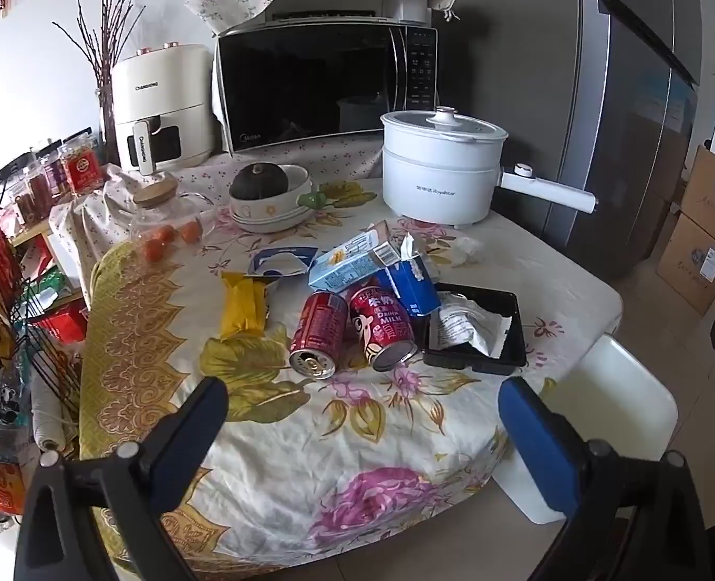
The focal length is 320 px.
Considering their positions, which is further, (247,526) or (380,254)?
(380,254)

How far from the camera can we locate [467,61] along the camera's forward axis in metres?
0.678

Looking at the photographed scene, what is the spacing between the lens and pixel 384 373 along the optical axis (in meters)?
0.339

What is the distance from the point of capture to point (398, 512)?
0.270 meters

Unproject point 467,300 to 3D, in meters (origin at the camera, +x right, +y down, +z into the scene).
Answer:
(0.127, 0.012, 0.358)

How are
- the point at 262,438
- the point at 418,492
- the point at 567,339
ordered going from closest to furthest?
the point at 418,492, the point at 262,438, the point at 567,339

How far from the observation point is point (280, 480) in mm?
244

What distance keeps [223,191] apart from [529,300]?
0.617m

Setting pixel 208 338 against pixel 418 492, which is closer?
pixel 418 492

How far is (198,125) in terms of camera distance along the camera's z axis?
1.896 feet

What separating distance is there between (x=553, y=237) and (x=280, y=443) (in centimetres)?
67.8

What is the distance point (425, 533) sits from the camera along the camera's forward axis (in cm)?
43.1

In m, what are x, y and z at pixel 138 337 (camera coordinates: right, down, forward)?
(-0.301, 0.065, 0.367)

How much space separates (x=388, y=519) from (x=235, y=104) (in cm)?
68.7

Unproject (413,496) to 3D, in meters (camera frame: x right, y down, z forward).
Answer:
(0.052, 0.193, 0.256)

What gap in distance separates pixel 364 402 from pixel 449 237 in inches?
13.58

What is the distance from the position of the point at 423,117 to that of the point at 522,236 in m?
0.298

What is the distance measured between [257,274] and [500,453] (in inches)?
15.68

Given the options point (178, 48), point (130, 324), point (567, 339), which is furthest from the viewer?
point (178, 48)

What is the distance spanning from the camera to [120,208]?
1.807 ft

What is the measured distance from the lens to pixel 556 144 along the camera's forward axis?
1.757 ft

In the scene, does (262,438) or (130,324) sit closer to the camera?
(262,438)

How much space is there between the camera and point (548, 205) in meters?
0.615
